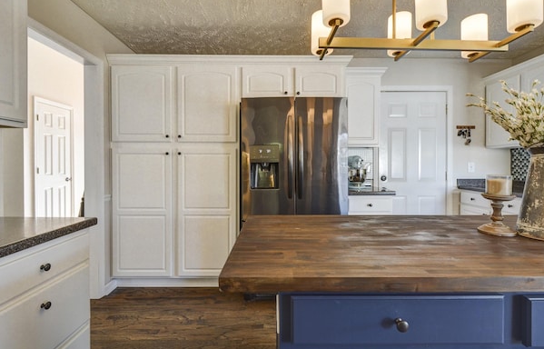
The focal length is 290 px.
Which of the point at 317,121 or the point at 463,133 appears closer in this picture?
the point at 317,121

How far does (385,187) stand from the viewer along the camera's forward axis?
3.43 m

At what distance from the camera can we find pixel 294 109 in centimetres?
252

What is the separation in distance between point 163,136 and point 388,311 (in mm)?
2499

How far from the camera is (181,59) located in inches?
108

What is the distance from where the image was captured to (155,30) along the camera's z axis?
2.71 meters

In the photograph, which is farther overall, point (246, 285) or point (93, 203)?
point (93, 203)

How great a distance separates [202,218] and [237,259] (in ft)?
6.54

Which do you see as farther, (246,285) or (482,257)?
(482,257)

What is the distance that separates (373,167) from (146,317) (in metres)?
2.71

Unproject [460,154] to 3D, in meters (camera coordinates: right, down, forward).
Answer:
(2.24, -0.24, 3.45)

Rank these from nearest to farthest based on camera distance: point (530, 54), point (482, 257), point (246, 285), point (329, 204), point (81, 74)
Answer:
1. point (246, 285)
2. point (482, 257)
3. point (329, 204)
4. point (530, 54)
5. point (81, 74)

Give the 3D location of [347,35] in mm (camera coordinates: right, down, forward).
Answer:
(724, -1326, 2819)

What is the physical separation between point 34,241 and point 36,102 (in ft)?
12.0

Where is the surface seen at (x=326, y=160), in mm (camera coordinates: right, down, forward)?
(467, -119, 2501)

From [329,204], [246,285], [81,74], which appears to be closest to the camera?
[246,285]

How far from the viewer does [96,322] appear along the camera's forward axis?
7.34 feet

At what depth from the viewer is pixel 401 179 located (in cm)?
346

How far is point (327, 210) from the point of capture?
2508mm

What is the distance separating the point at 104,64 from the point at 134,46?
50 cm

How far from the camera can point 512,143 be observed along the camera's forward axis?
303 centimetres

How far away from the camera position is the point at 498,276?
2.27ft

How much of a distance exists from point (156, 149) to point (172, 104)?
0.44 metres
